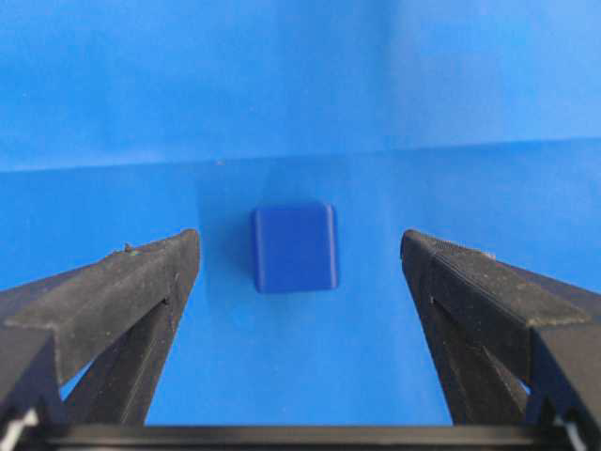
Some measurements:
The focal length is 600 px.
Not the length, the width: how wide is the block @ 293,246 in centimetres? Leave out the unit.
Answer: 3.9
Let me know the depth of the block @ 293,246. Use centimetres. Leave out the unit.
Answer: 28.0
